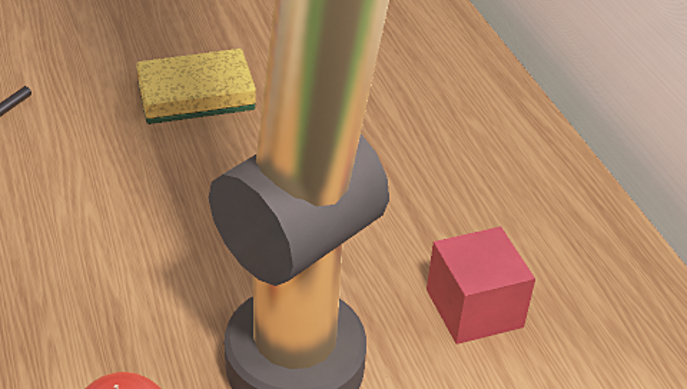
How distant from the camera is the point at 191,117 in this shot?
3.151 ft

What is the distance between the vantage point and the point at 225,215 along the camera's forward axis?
2.119 feet

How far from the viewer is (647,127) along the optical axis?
3.043ft

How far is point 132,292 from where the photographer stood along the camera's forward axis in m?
0.810

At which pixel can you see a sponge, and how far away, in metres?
(195, 86), 0.956 metres

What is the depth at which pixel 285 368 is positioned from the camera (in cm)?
72.4

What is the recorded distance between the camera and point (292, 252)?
2.004 ft

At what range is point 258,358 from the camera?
728 millimetres

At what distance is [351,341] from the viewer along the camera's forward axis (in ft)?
2.439
